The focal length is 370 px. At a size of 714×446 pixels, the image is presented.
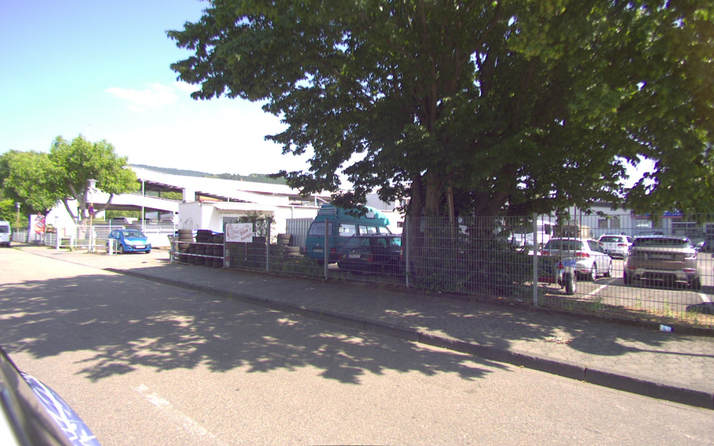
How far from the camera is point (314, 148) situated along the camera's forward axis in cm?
1146

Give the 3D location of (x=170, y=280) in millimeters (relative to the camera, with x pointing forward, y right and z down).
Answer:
(10881, -5324, 1672)

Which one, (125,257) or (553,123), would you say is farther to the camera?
(125,257)

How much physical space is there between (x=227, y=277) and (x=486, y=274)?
7.13 m

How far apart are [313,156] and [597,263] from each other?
1037 cm

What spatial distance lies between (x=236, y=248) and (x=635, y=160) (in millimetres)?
11444

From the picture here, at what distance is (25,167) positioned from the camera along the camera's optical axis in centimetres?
3165

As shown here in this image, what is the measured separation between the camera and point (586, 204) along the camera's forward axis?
6.46 meters

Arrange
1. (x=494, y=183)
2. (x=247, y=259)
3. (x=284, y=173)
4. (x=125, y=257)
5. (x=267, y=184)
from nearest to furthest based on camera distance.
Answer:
(x=494, y=183), (x=284, y=173), (x=247, y=259), (x=125, y=257), (x=267, y=184)

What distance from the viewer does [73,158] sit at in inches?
1269

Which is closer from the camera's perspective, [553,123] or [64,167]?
[553,123]

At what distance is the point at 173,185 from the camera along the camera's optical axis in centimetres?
4478

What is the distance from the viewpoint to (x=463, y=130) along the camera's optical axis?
701 cm

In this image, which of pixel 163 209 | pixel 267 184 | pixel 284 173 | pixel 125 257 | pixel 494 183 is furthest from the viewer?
pixel 267 184

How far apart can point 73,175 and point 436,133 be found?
3712cm

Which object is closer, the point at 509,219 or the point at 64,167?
the point at 509,219

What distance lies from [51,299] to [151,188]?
47921mm

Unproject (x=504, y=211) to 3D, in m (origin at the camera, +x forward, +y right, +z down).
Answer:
(8.08, 3.33, -0.21)

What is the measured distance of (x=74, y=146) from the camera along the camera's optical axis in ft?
112

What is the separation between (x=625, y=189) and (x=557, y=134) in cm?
209

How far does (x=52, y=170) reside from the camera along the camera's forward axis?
104 feet

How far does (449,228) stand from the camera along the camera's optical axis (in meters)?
7.89

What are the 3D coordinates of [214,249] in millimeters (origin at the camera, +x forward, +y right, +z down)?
(13608, -5022, 991)
